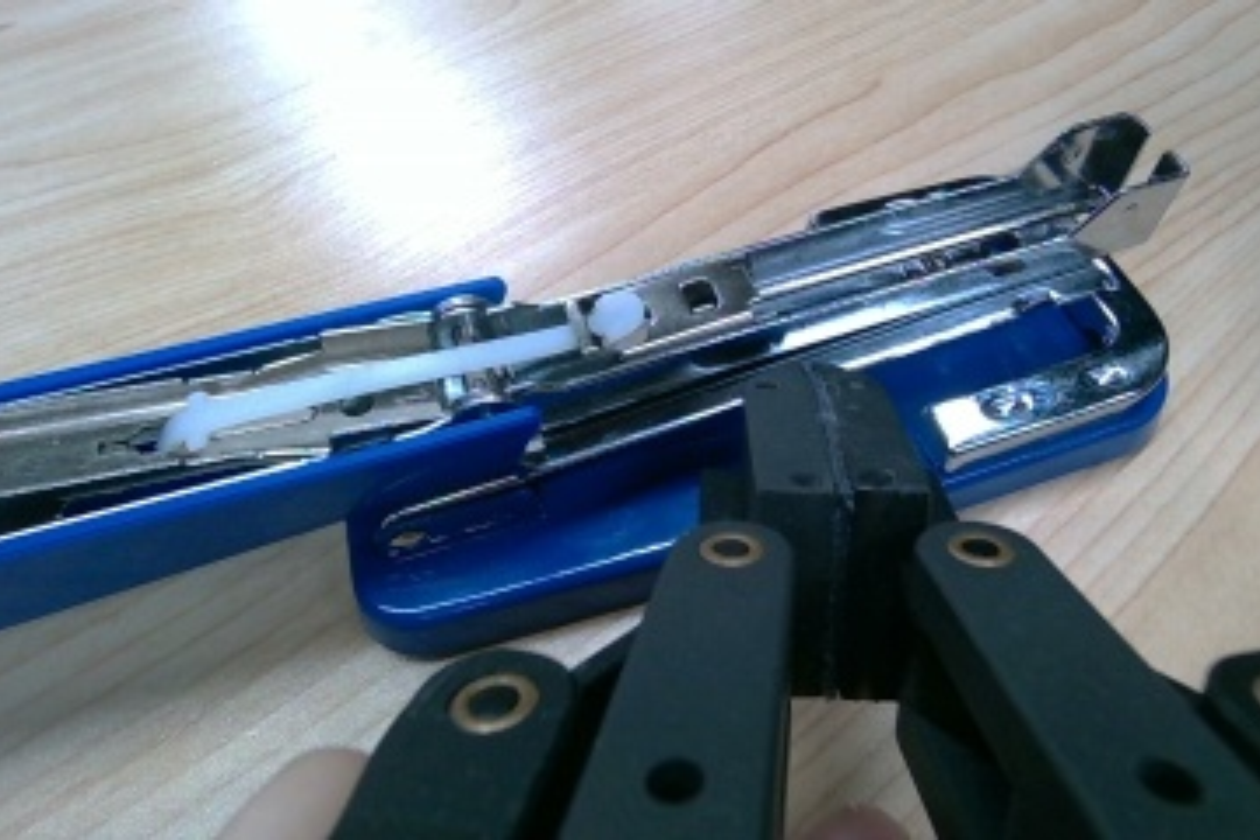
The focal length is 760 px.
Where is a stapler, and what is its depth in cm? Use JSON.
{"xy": [502, 428], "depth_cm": 9.1}
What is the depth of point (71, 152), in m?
0.166
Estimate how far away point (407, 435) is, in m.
0.090
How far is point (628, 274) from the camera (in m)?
0.148
